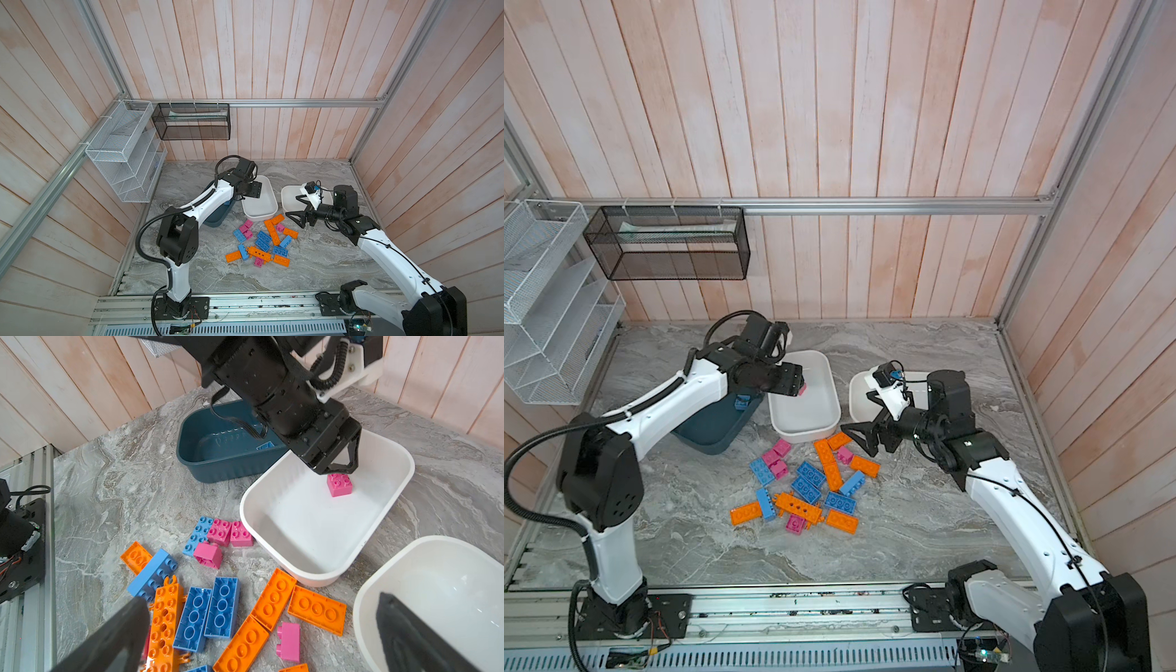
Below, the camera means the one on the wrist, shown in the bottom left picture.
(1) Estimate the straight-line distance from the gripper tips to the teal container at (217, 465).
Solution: 325 mm
